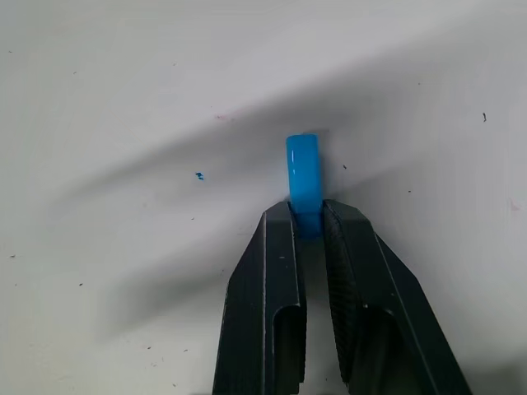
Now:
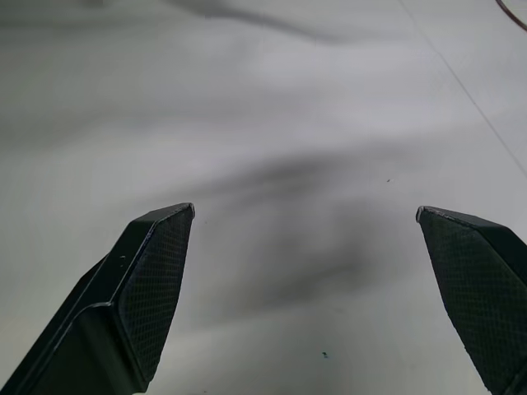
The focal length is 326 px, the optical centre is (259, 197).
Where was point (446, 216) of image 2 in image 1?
on the gripper
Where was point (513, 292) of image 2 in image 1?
on the gripper
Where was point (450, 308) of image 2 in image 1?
on the gripper
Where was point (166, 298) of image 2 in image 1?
on the gripper
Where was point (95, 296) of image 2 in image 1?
on the gripper
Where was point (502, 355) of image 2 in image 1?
on the gripper
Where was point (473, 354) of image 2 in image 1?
on the gripper
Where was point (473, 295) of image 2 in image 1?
on the gripper
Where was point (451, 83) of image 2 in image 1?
out of view
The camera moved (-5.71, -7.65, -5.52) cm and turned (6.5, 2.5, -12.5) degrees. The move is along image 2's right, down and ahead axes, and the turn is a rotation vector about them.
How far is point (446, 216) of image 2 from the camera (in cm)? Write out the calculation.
Match in image 1: it moves with the camera, so can't triangulate
Depth ≈ 8.7 cm
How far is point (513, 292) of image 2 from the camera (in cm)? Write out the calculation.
Match in image 1: it moves with the camera, so can't triangulate
Depth ≈ 6.2 cm
